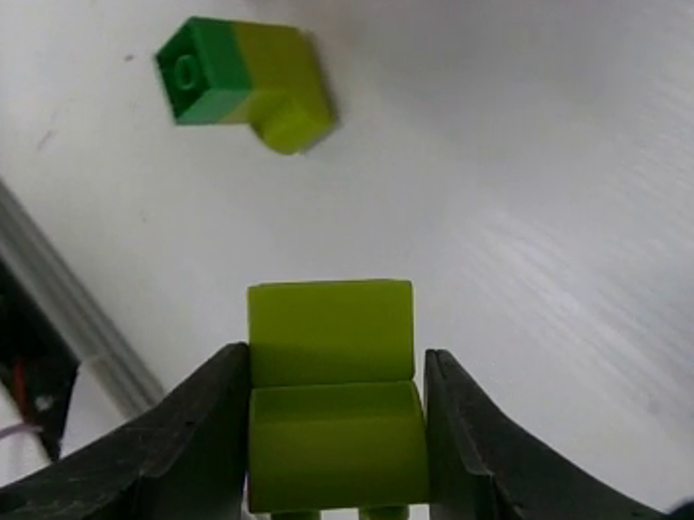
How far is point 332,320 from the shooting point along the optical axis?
0.486 feet

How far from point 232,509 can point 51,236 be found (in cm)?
46.4

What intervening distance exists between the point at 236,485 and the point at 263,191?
0.854 ft

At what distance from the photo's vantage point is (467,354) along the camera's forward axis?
30.2 cm

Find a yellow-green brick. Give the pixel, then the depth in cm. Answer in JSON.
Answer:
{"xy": [334, 420], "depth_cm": 13.6}

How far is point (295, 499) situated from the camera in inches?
5.12

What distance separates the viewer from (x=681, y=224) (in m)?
0.238

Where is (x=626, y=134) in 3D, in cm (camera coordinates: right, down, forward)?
(9.0, -4.1, 24.6)

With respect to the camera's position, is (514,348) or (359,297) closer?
(359,297)

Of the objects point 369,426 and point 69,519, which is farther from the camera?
point 369,426

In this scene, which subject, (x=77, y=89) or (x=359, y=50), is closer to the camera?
(x=359, y=50)

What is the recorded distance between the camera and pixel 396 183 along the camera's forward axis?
316 mm

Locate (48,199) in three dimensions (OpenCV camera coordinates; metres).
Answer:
(-0.208, -0.042, 0.539)

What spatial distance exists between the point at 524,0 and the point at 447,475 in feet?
0.686

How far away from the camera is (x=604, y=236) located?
0.256 m

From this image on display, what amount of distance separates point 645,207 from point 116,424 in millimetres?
368

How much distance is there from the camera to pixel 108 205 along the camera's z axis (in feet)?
1.576

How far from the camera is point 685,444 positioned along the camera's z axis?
24.6cm
